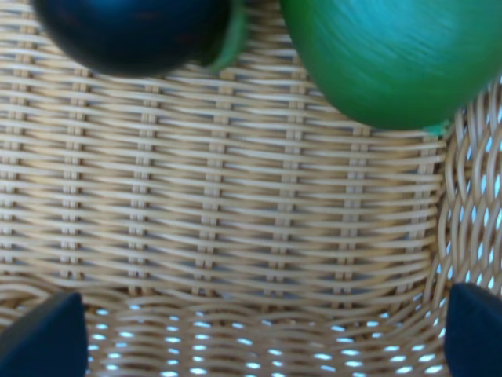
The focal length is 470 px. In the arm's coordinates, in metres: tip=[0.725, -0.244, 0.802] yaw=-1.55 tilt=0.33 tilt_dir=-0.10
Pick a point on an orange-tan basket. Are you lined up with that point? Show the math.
Orange-tan basket: pixel (236, 228)
Going straight down, the gripper lands at: (256, 259)
Error right in the picture: about -0.008 m
Error up in the picture: about 0.012 m
Picture right, in the arm's axes = (cos(yaw), sin(yaw)) = (cos(-1.55), sin(-1.55)) = (0.021, -1.000)
Picture up, in the arm's axes = (-sin(yaw), cos(yaw)) = (1.000, 0.021)
Move = error right * picture right + error up * picture up = -0.008 * (0.021, -1.000) + 0.012 * (1.000, 0.021) = (0.012, 0.008) m
Target = tip + move = (0.725, -0.244) + (0.012, 0.008) = (0.737, -0.236) m
Distance to move = sqrt(0.012^2 + 0.008^2) = 0.014 m
Lined up (within 0.02 m)? 0.014 < 0.02, so yes
